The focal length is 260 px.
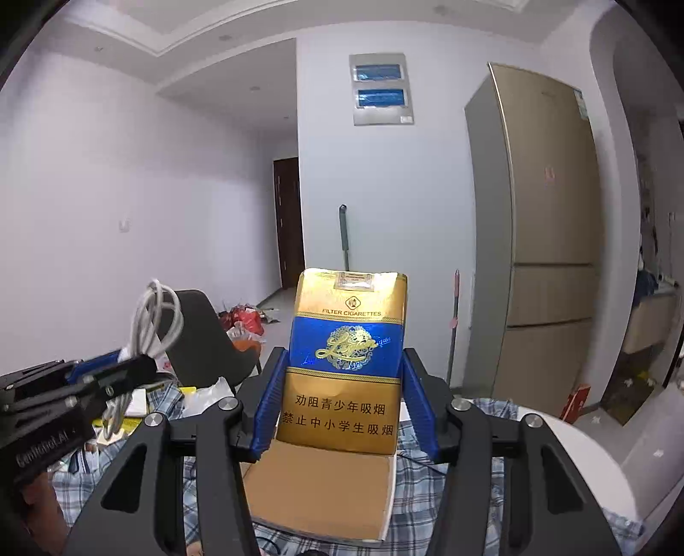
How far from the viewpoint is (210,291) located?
2449 mm

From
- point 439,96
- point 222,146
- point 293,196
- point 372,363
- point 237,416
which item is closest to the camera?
point 237,416

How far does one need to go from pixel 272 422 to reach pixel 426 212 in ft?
4.453

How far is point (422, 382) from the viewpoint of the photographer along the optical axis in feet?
0.289

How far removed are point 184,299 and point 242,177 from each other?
8.612ft

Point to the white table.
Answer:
(599, 466)

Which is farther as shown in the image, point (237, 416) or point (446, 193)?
point (446, 193)

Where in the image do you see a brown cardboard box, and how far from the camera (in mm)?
(321,491), 309 mm

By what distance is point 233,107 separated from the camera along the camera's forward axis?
7.032 feet

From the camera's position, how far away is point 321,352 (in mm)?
109

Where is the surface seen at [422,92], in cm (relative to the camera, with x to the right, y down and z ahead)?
(44.8, -105.8, 110.4)

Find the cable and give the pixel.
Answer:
(156, 324)

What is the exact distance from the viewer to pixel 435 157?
119.7cm

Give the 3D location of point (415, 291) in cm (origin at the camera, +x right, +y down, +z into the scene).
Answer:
(40.5, 2.9, 138.5)

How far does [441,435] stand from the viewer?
0.209 ft

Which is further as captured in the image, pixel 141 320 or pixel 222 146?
pixel 222 146

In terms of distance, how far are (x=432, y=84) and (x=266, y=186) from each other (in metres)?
3.121

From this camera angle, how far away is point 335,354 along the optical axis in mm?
108

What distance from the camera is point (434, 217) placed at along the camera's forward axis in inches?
50.39

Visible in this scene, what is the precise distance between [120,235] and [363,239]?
1.622m

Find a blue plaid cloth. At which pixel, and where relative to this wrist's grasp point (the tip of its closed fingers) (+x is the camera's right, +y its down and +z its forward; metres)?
(498, 408), offset (0.324, 0.218, 0.300)
